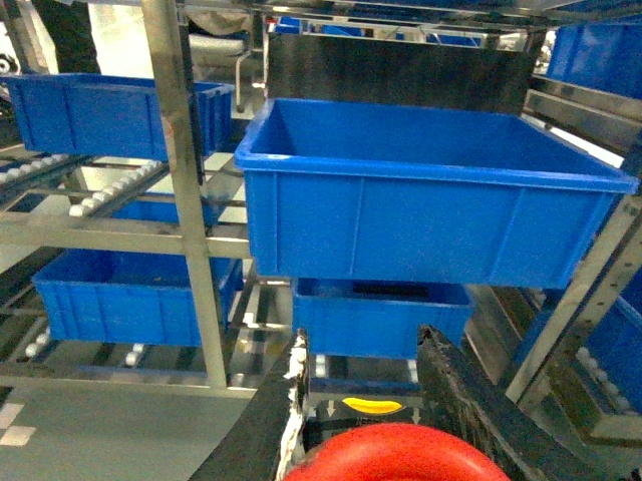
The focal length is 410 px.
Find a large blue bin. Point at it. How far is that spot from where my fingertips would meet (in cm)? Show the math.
Where the fingertips would meet: at (364, 340), depth ≈ 10.0 cm
Large blue bin: at (364, 190), depth ≈ 44.6 cm
Ahead = object depth - fingertip depth = 44.6 - 10.0 = 34.6 cm
Right of the fingertips ≈ 3.0 cm
Down from the fingertips ≈ -8.6 cm
Distance = sqrt(ahead^2 + right^2 + down^2) = sqrt(34.6^2 + 3.0^2 + (-8.6)^2) = 35.8 cm
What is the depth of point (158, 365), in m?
0.95
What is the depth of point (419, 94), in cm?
72.8
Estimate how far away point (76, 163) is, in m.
0.96
